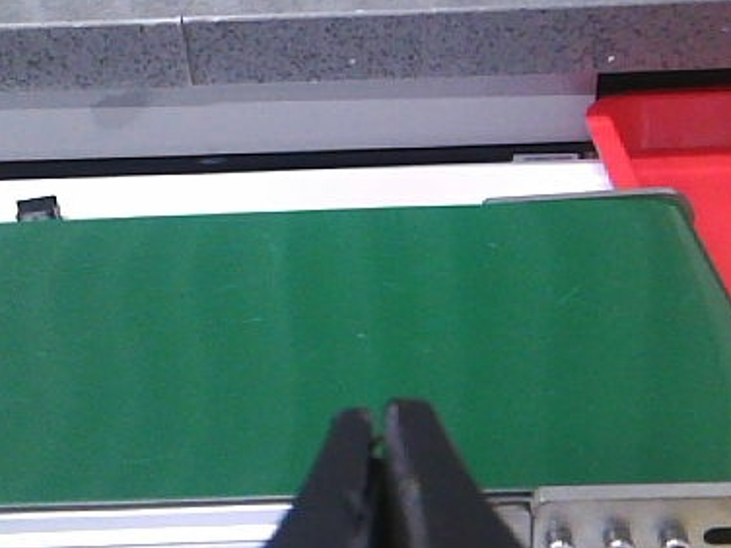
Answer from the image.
Please compute the straight-line distance between pixel column 395, row 366 and pixel column 527, row 86. (Unit: cm) Round it.
Answer: roughly 28 centimeters
What depth does the camera see pixel column 51, row 267 at? (Unit: cm) Round it.
Answer: Pixel column 51, row 267 sits about 35 centimeters away.
distance from camera to pixel column 119, row 129? (Unit: cm) Round it.
Answer: The camera is 56 centimeters from pixel column 119, row 129.
What is the Euclidean distance between pixel column 16, row 16 and pixel column 595, row 529? (Unit: cm) Round it.
Answer: Roughly 42 centimeters in a straight line.
Straight-line distance, pixel column 119, row 129 to pixel column 55, row 105? (Unit: cm) Round it.
Answer: Around 4 centimeters.
In this picture, how far from the camera is pixel column 55, row 105? (Unit: cm) Round it.
Answer: Approximately 55 centimeters.
